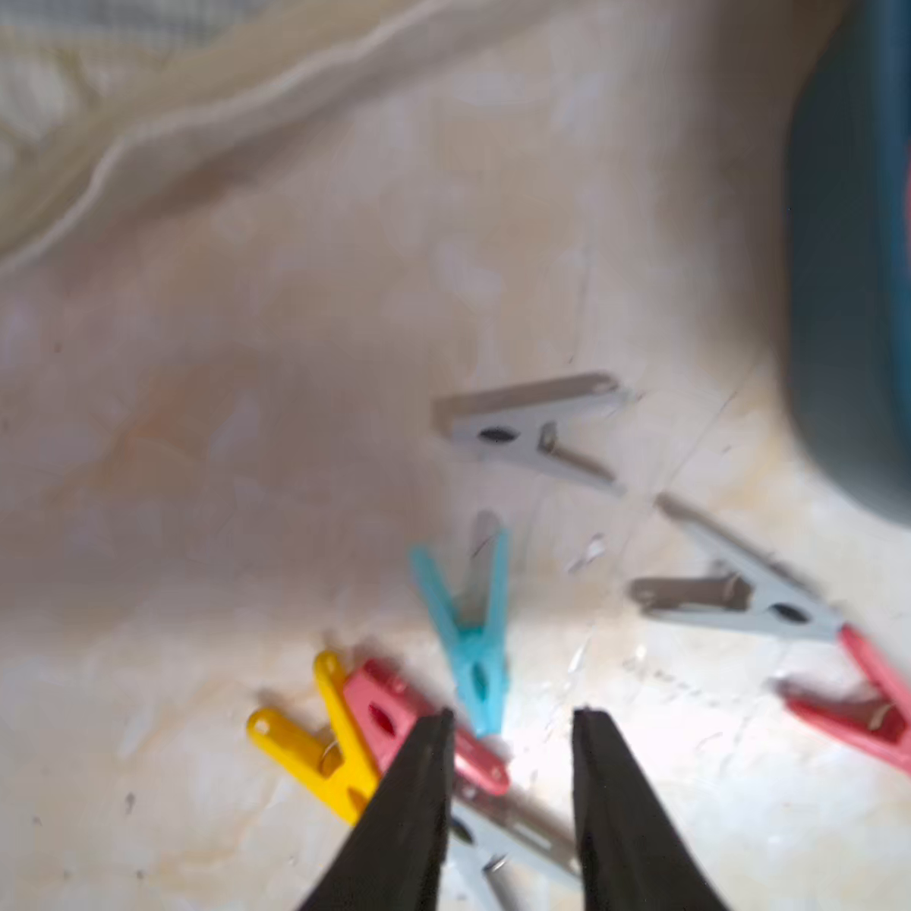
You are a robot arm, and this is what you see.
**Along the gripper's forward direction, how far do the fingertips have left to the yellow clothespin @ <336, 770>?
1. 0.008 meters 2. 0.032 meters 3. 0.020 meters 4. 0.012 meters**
2

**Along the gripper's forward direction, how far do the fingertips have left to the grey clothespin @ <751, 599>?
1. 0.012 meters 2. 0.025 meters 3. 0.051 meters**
3

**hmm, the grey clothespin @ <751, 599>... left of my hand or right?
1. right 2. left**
1

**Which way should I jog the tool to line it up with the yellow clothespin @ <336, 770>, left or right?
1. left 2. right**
1

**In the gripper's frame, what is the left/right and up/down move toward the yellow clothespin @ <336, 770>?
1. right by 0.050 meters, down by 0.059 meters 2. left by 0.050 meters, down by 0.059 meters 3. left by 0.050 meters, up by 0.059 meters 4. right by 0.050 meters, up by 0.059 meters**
2

